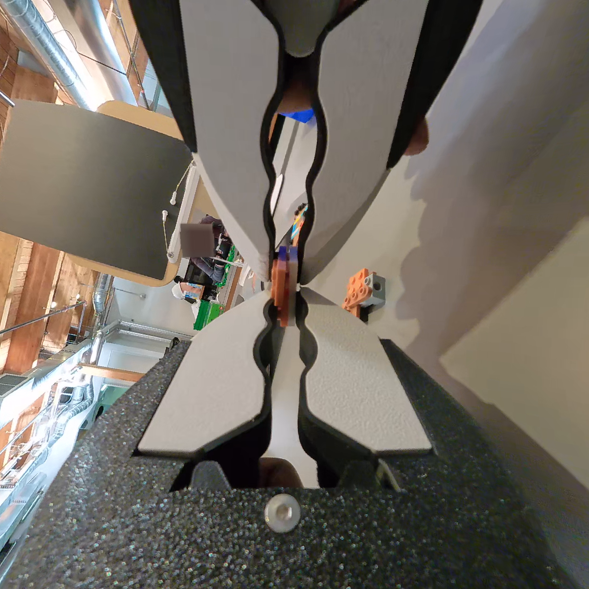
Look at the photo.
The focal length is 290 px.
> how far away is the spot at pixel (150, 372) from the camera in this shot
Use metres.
0.08 m.
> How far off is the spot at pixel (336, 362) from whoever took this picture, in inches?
I'd say 3 in.
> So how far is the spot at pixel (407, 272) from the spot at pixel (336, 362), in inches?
I'd say 4 in.
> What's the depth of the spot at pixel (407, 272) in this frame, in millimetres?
It's roughly 169 mm from the lens.
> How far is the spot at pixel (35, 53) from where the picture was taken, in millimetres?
The spot at pixel (35, 53) sits about 2849 mm away.
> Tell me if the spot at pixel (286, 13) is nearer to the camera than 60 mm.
no
